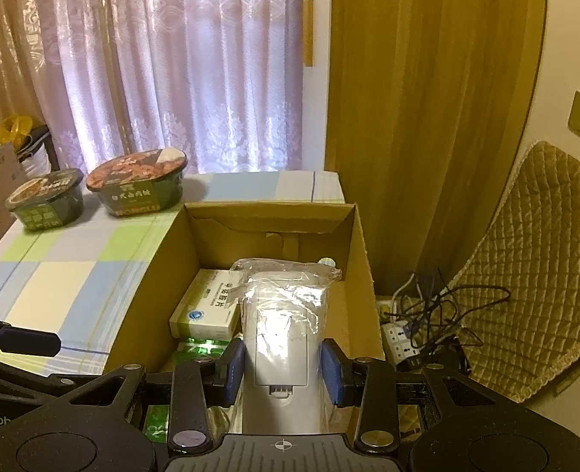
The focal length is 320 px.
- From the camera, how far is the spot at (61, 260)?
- Somewhere near 49.3 centimetres.
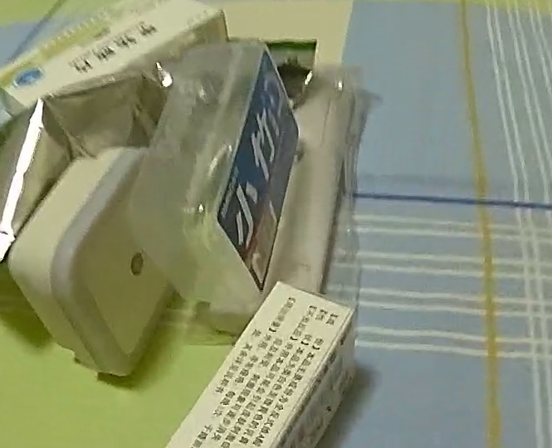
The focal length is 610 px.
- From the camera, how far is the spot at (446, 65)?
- Somewhere near 32.9 centimetres.
